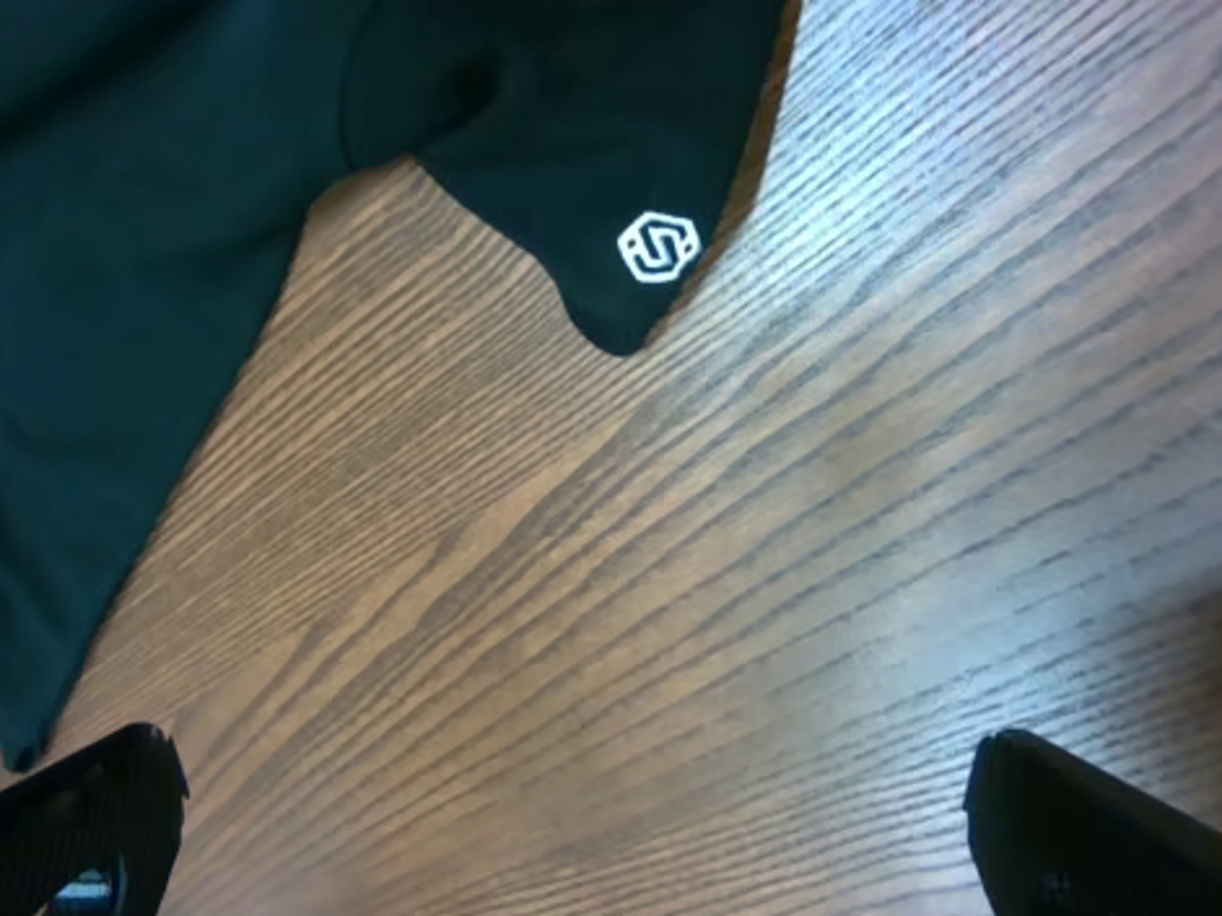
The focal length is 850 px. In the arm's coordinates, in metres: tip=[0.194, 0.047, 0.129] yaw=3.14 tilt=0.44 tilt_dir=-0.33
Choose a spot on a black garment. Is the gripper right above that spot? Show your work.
Black garment: at (47, 164)
Going straight down, the gripper lands at: (797, 457)
Gap right in the image ≈ -0.267 m
Gap up in the image ≈ 0.078 m
Image right, in the arm's axes = (cos(yaw), sin(yaw)) = (cos(3.14), sin(3.14)) = (-1.000, 0.002)
Image up, in the arm's axes = (-sin(yaw), cos(yaw)) = (-0.002, -1.000)
Move = gap right × image right + gap up × image up = -0.267 × (-1.000, 0.002) + 0.078 × (-0.002, -1.000) = (0.267, -0.079) m
Goal = tip + move = (0.194, 0.047) + (0.267, -0.079) = (0.461, -0.032) m
Length of the move = √(0.267² + (-0.079)²) = 0.278 m
Lined up (within 0.02 m)? 0.278 ≥ 0.02, so no
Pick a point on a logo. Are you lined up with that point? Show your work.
Logo: at (660, 245)
Going straight down, the gripper lands at: (797, 457)
Gap right in the image ≈ -0.031 m
Gap up in the image ≈ 0.054 m
Image right, in the arm's axes = (cos(yaw), sin(yaw)) = (cos(3.14), sin(3.14)) = (-1.000, 0.002)
Image up, in the arm's axes = (-sin(yaw), cos(yaw)) = (-0.002, -1.000)
Move = gap right × image right + gap up × image up = -0.031 × (-1.000, 0.002) + 0.054 × (-0.002, -1.000) = (0.031, -0.054) m
Goal = tip + move = (0.194, 0.047) + (0.031, -0.054) = (0.225, -0.007) m
Length of the move = √(0.031² + (-0.054)²) = 0.062 m
Lined up (within 0.02 m)? 0.062 ≥ 0.02, so no
